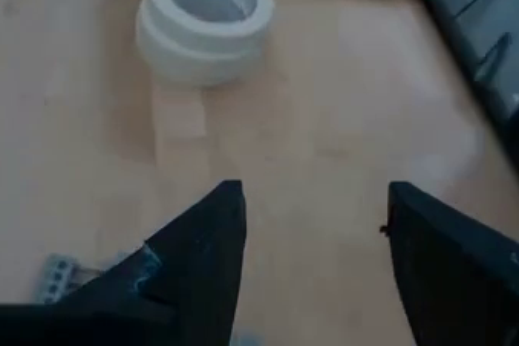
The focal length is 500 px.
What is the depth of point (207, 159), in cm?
40.5
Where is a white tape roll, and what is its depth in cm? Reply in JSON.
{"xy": [208, 5], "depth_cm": 48.3}
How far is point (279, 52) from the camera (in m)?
0.509
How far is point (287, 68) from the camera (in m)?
0.497
